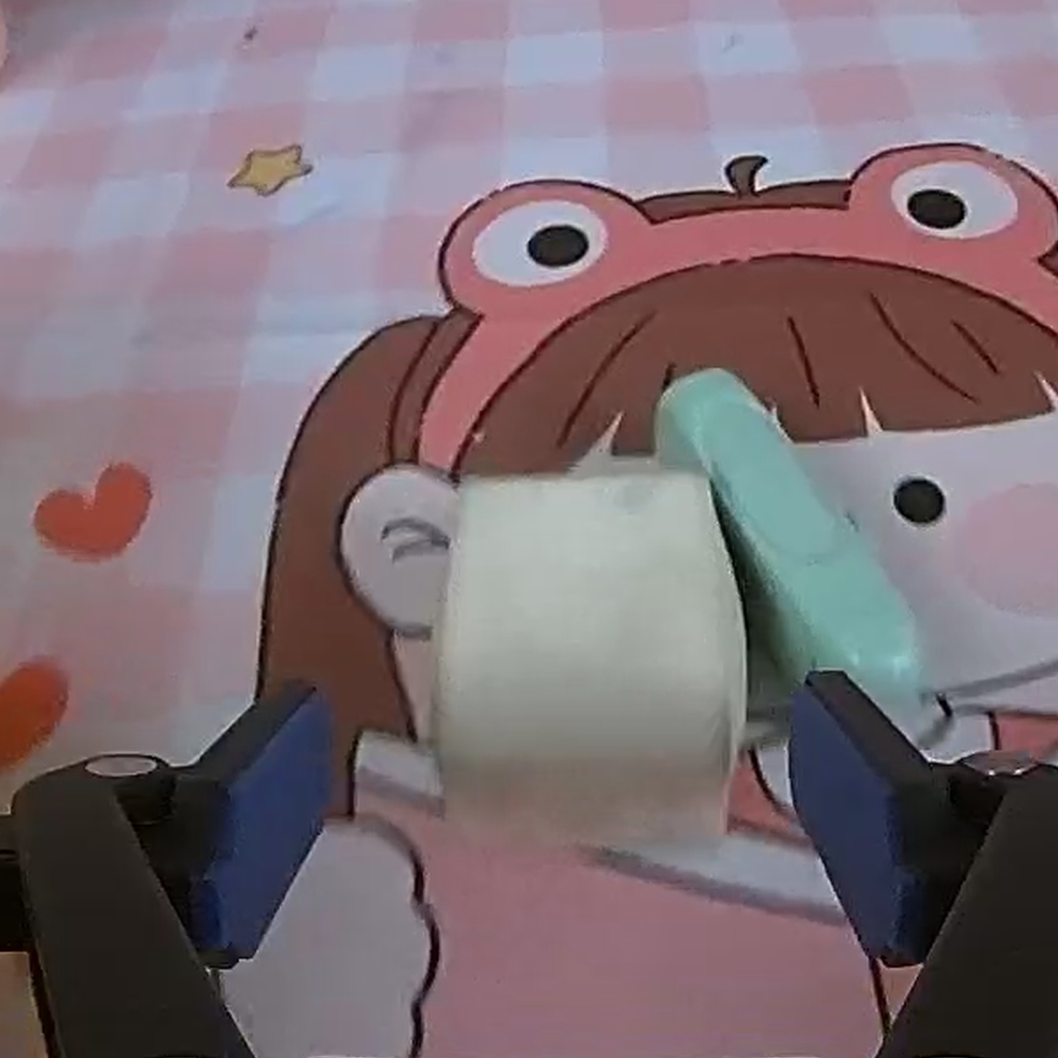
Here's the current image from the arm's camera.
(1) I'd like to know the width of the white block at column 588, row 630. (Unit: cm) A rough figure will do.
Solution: Roughly 4 cm
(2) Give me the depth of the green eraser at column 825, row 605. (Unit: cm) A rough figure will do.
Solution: Roughly 19 cm
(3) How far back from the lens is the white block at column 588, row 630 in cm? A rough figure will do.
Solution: Roughly 18 cm
